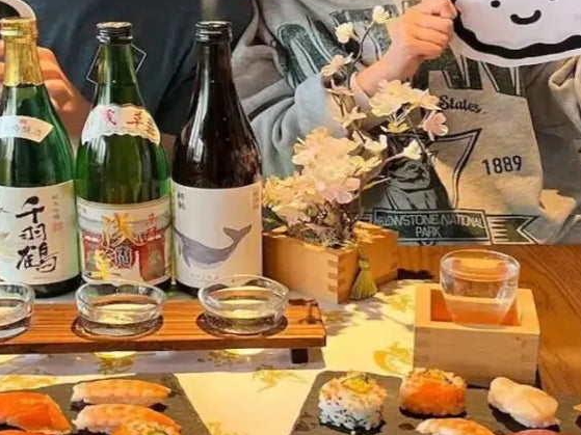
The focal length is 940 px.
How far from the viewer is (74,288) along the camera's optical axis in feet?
3.29

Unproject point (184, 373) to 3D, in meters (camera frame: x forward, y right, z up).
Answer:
(0.88, -0.10, -0.14)

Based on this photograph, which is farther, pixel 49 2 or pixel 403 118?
pixel 49 2

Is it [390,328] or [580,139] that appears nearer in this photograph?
[390,328]

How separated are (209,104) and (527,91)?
0.65 metres

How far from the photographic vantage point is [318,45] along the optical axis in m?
1.37

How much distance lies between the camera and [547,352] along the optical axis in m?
0.94

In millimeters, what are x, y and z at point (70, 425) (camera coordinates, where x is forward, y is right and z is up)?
(777, -182, -170)

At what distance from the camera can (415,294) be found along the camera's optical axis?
1.03 meters

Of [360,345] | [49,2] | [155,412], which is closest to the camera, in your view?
[155,412]

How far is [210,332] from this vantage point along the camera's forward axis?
89 centimetres

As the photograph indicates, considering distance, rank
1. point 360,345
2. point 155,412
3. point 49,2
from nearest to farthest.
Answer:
point 155,412 < point 360,345 < point 49,2

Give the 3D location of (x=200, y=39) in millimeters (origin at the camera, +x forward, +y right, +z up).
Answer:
(931, -91, 179)

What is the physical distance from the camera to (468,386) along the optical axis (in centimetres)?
88

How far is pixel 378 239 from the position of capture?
3.47 feet

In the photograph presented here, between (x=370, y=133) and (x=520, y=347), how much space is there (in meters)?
0.40

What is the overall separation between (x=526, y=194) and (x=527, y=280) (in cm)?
30

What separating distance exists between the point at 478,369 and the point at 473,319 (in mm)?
47

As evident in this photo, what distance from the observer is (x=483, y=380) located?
0.88 metres

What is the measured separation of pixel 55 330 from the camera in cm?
89

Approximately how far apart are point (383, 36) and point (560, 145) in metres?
0.34

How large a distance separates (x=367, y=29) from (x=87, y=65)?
0.41m
